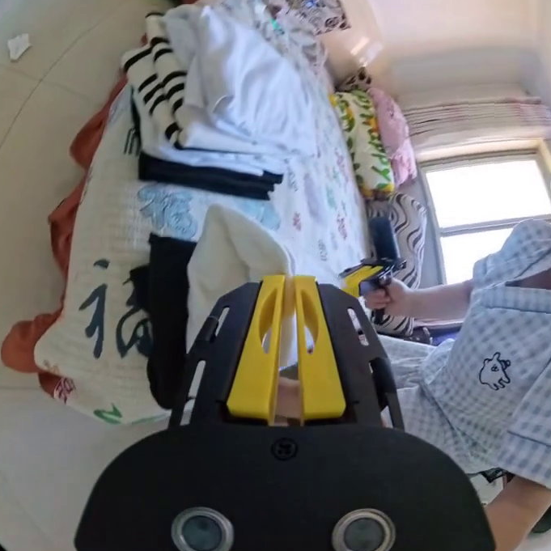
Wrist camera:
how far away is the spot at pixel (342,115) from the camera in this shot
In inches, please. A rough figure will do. around 50 in
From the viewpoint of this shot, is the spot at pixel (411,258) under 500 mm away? no
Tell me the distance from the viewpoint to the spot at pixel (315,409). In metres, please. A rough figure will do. around 0.06 m
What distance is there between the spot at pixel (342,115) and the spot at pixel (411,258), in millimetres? around 1080 mm
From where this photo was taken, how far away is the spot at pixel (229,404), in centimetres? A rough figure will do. around 6 cm
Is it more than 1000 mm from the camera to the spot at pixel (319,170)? no
